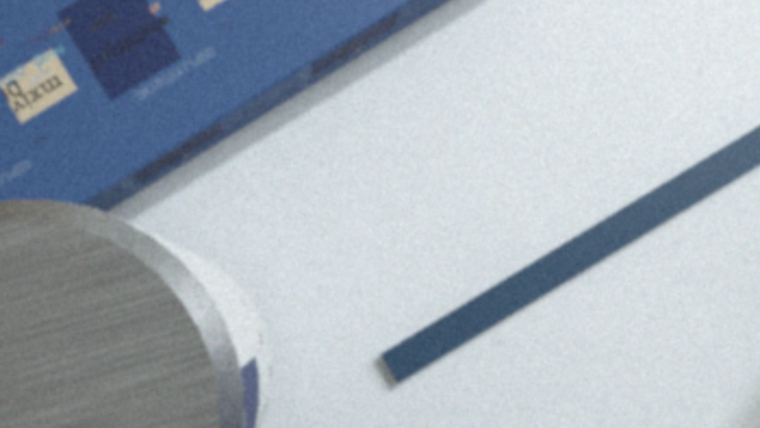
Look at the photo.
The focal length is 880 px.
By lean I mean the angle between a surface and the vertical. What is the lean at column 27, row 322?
Roughly 90°.
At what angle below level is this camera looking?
Roughly 82°.
